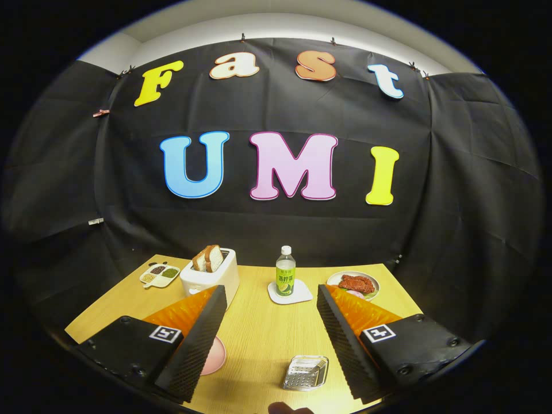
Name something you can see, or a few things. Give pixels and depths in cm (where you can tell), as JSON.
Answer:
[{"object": "green-labelled bottle", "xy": [284, 275], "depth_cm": 53.3}, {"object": "pink plate", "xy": [216, 356]}, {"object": "wire cutlery holder", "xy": [305, 372]}, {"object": "white toaster", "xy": [210, 275], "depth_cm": 45.6}, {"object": "small divided dish", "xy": [159, 274], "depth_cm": 64.2}]

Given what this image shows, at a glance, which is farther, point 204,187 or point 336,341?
point 204,187

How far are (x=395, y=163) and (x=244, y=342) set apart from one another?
38.63 inches

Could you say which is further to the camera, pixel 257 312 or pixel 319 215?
pixel 319 215

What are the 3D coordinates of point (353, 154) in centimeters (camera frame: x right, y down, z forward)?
(33.2, -26.3, 73.7)

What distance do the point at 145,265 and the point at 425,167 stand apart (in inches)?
60.39

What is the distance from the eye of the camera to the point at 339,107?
694 millimetres

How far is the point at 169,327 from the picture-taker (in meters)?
0.070

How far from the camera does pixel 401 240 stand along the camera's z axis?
2.674 ft

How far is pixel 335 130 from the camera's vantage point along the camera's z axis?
28.27 inches

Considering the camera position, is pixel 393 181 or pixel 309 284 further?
pixel 393 181

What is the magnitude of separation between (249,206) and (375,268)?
0.653 meters

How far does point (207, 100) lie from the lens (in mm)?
699

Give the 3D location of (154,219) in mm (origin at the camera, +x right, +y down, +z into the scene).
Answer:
(-621, 69, 825)

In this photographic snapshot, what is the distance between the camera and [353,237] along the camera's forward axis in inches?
32.02

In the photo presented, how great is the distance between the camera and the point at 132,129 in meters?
0.722

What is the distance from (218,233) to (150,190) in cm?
43.6

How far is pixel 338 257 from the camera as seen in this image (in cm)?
83.6
